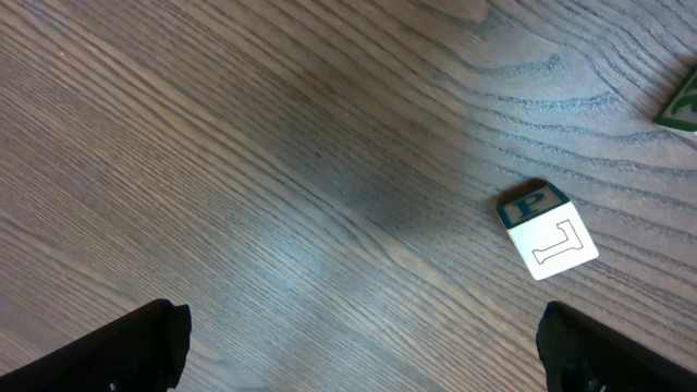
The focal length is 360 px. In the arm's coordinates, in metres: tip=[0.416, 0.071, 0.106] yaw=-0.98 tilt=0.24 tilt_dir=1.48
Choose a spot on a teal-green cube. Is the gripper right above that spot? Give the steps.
Teal-green cube: at (676, 119)
Going straight down, the gripper lands at: (384, 198)
Gap right in the picture ≈ 0.122 m
Gap up in the picture ≈ 0.048 m
Picture right, in the arm's axes = (cos(yaw), sin(yaw)) = (cos(-0.98), sin(-0.98)) = (0.557, -0.830)
Picture up, in the arm's axes = (-sin(yaw), cos(yaw)) = (0.830, 0.557)
Move = gap right × picture right + gap up × picture up = 0.122 × (0.557, -0.830) + 0.048 × (0.830, 0.557) = (0.108, -0.075) m
New position = tip + move = (0.416, 0.071) + (0.108, -0.075) = (0.524, -0.004) m
Distance to move = √(0.108² + (-0.075)²) = 0.131 m
Lined up (within 0.02 m)? 0.131 ≥ 0.02, so no
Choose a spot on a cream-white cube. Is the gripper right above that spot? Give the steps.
Cream-white cube: at (540, 219)
Going straight down, the gripper lands at: (384, 198)
Gap right in the picture ≈ 0.072 m
Gap up in the picture ≈ 0.005 m, after correcting for the viewing angle (in raw pixels, the point is below the landing spot)
Picture right, in the arm's axes = (cos(yaw), sin(yaw)) = (cos(-0.98), sin(-0.98)) = (0.557, -0.830)
Picture up, in the arm's axes = (-sin(yaw), cos(yaw)) = (0.830, 0.557)
Move = gap right × picture right + gap up × picture up = 0.072 × (0.557, -0.830) + 0.005 × (0.830, 0.557) = (0.044, -0.057) m
New position = tip + move = (0.416, 0.071) + (0.044, -0.057) = (0.460, 0.014) m
Distance to move = √(0.044² + (-0.057)²) = 0.072 m
Lined up (within 0.02 m)? 0.072 ≥ 0.02, so no
